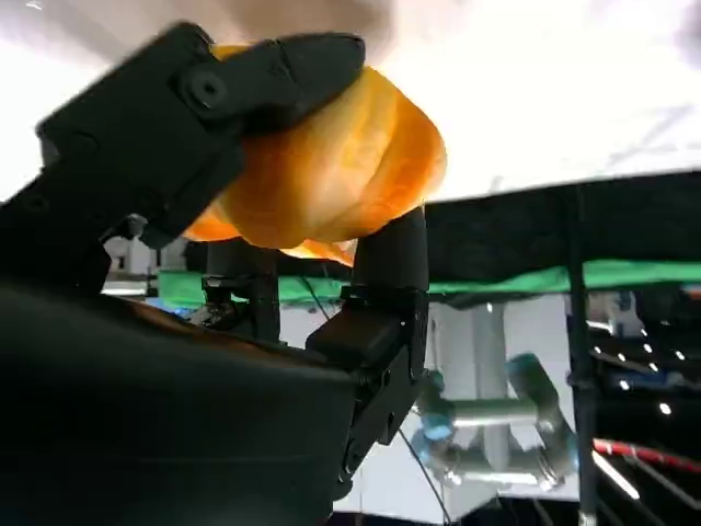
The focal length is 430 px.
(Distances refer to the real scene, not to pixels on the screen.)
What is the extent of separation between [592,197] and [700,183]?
15.0 centimetres

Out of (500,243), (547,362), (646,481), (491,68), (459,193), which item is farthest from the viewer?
(646,481)

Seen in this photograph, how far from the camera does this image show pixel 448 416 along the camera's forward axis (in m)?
1.146

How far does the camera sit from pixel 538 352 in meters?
1.534

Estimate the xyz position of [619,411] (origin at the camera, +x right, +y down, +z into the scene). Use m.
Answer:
(3.037, 1.638, 4.805)

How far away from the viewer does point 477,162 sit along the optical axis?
33.8 cm

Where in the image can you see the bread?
[329,164]

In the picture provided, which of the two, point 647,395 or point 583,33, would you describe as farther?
point 647,395

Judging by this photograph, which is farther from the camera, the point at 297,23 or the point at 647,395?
the point at 647,395

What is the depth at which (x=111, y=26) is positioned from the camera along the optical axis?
0.479 ft

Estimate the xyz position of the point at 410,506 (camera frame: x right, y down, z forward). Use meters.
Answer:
(0.202, 0.815, 1.445)

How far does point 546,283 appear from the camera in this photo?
2.510ft

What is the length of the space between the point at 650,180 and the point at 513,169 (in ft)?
1.553

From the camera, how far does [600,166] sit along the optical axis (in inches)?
14.58

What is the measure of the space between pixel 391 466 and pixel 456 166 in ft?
4.490

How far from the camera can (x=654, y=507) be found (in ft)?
12.894

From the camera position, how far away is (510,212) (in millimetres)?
742

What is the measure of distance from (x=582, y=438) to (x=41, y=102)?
0.780m
